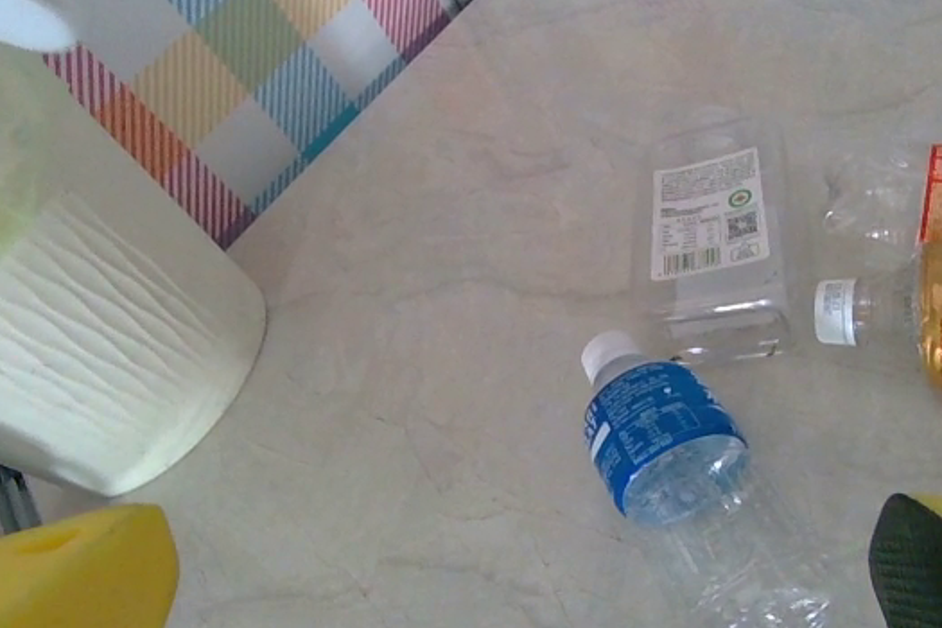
<question>Would the blue-labelled bottle at (664, 447) be left of centre in a horizontally flipped copy of this image?</question>
<answer>Yes</answer>
<question>Which side of the blue-labelled bottle at (664, 447) do I nudge, left or right, so it ends up farther from the middle of the image?</question>
<answer>Left</answer>
